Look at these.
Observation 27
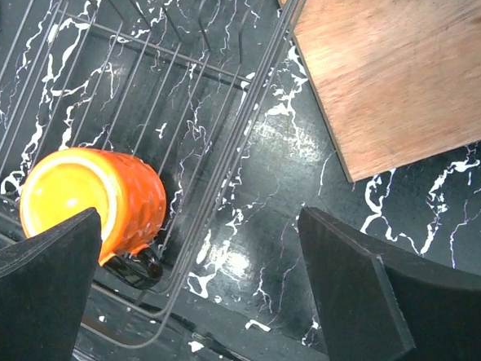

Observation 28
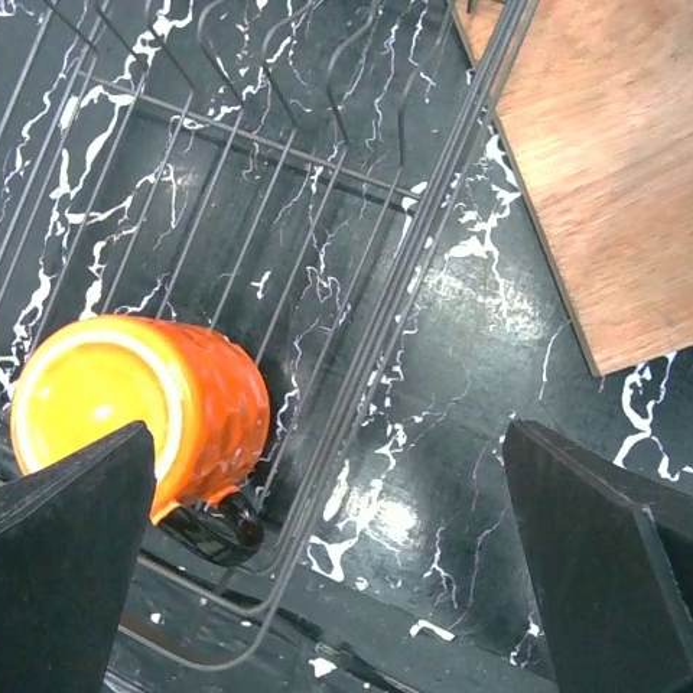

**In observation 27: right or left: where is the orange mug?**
left

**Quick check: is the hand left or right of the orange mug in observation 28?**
right

